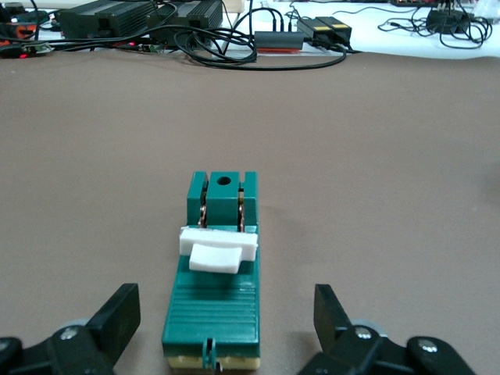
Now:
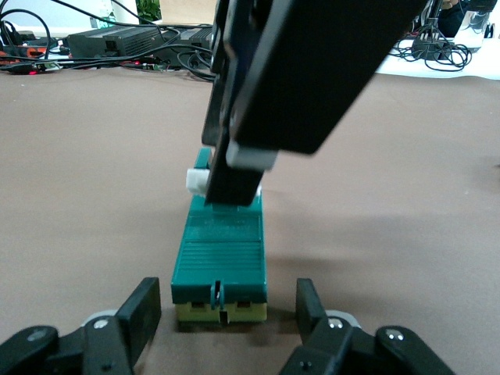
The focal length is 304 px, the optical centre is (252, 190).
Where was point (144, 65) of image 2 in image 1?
[140, 46]
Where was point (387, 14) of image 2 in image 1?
moved
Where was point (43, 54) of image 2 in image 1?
[33, 33]
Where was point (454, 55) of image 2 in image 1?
[472, 29]
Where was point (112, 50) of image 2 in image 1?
[106, 29]
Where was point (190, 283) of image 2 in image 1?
[181, 341]
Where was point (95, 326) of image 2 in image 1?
on the gripper
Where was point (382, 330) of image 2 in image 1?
on the gripper
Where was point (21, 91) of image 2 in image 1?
[11, 80]
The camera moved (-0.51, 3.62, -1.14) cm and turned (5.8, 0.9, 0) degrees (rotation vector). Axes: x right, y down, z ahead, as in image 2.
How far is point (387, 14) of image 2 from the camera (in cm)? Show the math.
Same point in image 1: it moved, so can't triangulate
Depth ≈ 7.4 cm
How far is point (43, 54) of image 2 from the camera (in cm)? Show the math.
Same point in image 1: (33, 33)
Lens distortion: small
Corrected for the turn = (33, 33) rotated by (-5.8, -0.9, 0) degrees = (36, 69)
Parallax in y = 69 - 54 = 15 px
Pixels from centre = 69 - 190 = -121 px
Depth = (focal length · move down - pixels from centre · move ahead) / parallax = (304 · 3.62 - (-121) · (-1.14)) / 15 = (1100.48 - 137.94) / 15 = 962.54 / 15 = 64.2 cm
